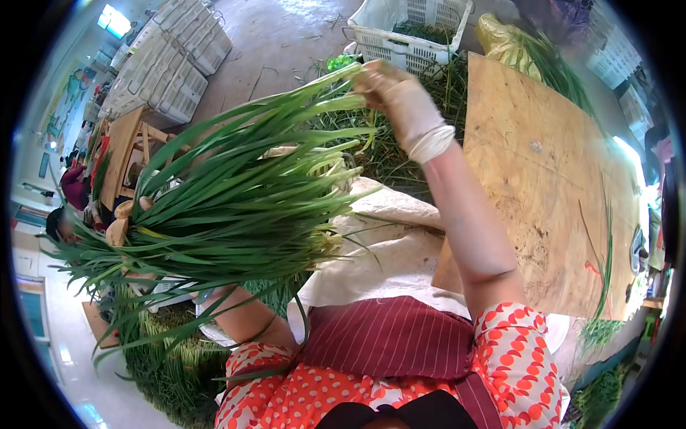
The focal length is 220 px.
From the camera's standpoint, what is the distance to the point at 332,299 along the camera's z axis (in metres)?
0.389

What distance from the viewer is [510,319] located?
154 mm

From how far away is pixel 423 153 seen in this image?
0.207 meters

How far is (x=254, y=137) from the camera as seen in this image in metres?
0.177

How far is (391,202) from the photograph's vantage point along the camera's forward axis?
439mm

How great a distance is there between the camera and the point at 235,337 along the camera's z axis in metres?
0.265

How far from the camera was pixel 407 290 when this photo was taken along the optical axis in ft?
1.244

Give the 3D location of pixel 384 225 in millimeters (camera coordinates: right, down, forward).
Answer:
(80, 24, 448)

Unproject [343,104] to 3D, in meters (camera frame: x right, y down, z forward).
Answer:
(-0.003, -0.118, 0.218)

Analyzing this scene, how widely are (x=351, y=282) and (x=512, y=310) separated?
0.288 m

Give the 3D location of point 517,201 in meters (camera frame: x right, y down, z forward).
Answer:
(0.338, -0.024, 0.333)

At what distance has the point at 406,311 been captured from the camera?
0.804ft

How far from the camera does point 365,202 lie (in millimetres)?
458
